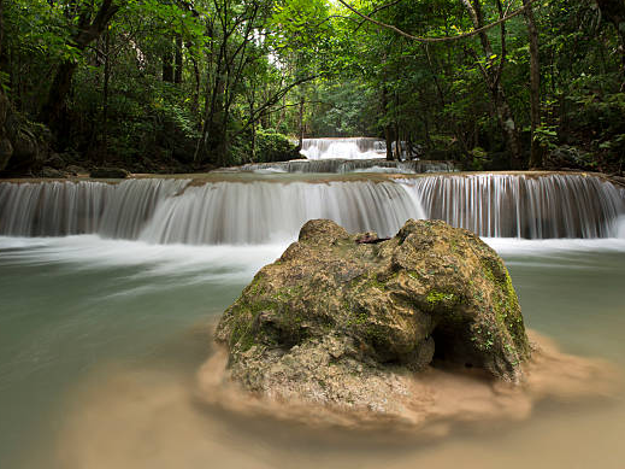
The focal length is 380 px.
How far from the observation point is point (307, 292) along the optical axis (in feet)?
5.94

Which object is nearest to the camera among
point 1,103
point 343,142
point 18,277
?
point 18,277

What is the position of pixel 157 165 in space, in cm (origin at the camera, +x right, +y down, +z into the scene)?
(-582, -256, 1372)

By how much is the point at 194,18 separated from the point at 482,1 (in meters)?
8.24

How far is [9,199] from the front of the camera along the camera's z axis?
729 centimetres

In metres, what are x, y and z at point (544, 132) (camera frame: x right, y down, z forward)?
(5.07, -2.24, 8.51)

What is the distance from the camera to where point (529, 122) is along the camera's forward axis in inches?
517

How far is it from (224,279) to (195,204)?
3232 mm

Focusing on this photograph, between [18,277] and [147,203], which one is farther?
[147,203]

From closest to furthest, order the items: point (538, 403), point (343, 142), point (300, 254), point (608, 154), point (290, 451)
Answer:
point (290, 451), point (538, 403), point (300, 254), point (608, 154), point (343, 142)

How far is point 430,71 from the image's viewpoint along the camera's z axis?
11.8m

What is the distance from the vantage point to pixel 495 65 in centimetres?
1023

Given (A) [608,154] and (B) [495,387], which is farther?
(A) [608,154]

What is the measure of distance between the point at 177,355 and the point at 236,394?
0.69 metres

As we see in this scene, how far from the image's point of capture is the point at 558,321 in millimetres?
2823

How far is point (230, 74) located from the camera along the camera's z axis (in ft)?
47.2

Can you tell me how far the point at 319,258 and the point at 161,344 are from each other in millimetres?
1138

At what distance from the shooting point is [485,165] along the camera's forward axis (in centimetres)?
1202

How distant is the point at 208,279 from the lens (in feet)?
14.1

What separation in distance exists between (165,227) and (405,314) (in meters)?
6.10

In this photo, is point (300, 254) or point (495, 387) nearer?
point (495, 387)

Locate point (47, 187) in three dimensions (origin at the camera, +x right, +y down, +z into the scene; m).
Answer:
(-5.48, -0.97, 7.47)

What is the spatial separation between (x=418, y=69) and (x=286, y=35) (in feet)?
15.2
